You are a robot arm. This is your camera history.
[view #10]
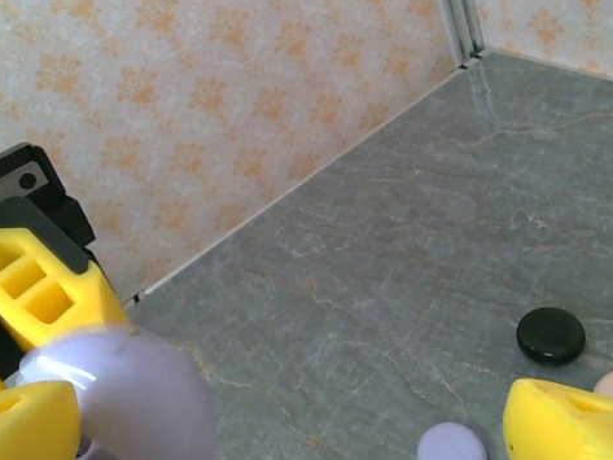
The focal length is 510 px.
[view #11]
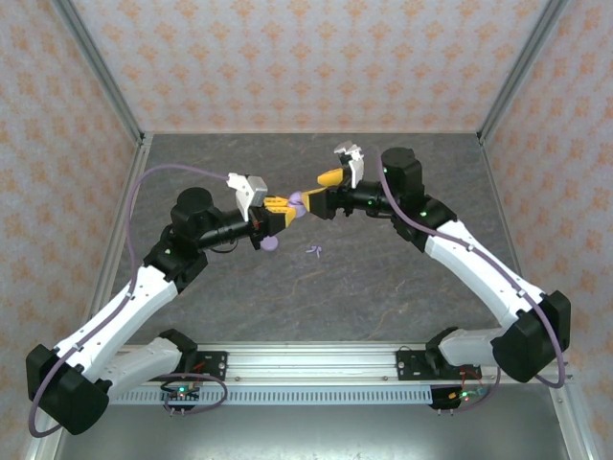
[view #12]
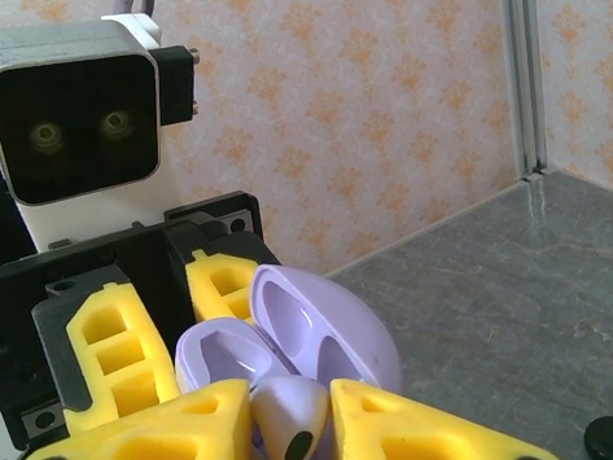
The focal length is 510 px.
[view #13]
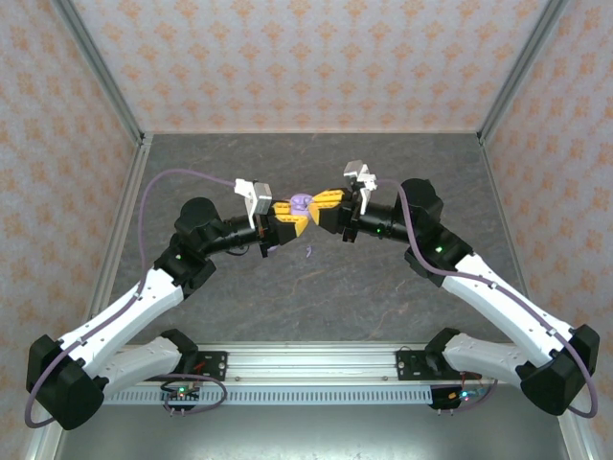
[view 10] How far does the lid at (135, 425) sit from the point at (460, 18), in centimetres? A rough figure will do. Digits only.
82
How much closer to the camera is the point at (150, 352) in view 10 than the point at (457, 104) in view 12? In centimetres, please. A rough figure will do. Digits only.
70
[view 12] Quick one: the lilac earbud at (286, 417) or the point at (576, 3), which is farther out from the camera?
point at (576, 3)
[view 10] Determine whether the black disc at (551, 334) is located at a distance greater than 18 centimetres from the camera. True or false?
true
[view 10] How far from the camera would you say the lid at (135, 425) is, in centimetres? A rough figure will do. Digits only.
10
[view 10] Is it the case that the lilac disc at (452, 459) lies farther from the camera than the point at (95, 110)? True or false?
false
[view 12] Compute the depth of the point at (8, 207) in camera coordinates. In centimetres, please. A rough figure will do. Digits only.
21
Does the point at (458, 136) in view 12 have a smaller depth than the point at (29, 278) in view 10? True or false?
false
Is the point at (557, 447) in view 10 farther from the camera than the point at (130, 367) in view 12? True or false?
false
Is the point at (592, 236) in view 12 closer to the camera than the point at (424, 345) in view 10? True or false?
false
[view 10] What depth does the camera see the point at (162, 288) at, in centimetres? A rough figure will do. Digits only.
69
